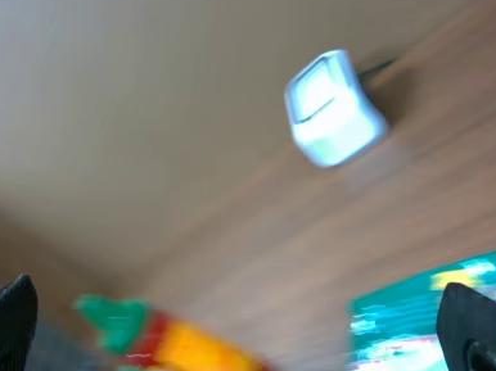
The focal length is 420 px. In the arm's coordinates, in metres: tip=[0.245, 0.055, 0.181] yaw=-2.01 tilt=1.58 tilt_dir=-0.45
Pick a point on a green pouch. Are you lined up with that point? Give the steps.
Green pouch: at (397, 349)
Going straight down, the gripper lands: below the picture
Error right in the picture ~ -0.045 m
Error up in the picture ~ 0.117 m
Picture right, in the arm's axes = (cos(yaw), sin(yaw)) = (cos(-2.01), sin(-2.01)) = (-0.425, -0.905)
Picture up, in the arm's axes = (-sin(yaw), cos(yaw)) = (0.905, -0.425)
Move = error right * picture right + error up * picture up = -0.045 * (-0.425, -0.905) + 0.117 * (0.905, -0.425) = (0.125, -0.009) m
Target = tip + move = (0.245, 0.055) + (0.125, -0.009) = (0.370, 0.046) m
Distance to move = sqrt(0.125**2 + (-0.009)**2) = 0.125 m
Lined up (within 0.02 m)? 0.125 >= 0.02, so no
